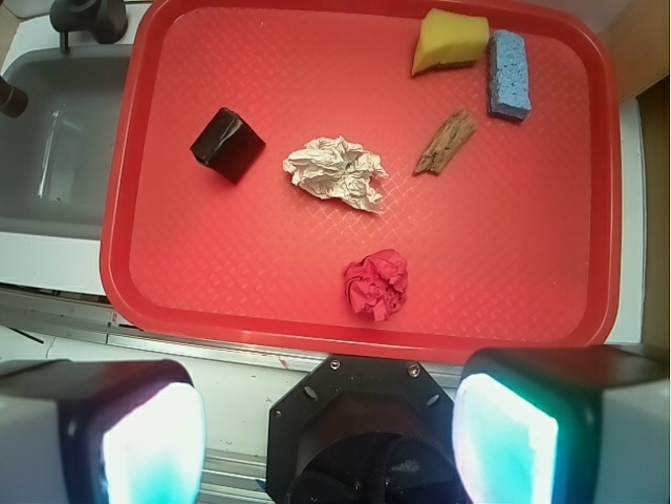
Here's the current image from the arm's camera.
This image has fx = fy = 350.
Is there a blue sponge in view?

yes

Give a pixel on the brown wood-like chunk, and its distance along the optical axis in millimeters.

<445, 142>, 274 millimetres

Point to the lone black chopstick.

I'd need a view that shows the lone black chopstick, and this one doesn't.

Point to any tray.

<262, 273>

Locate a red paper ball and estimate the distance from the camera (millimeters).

<375, 284>, 263 millimetres

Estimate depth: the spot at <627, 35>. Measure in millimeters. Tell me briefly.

Looking through the camera, the spot at <627, 35> is about 257 millimetres away.

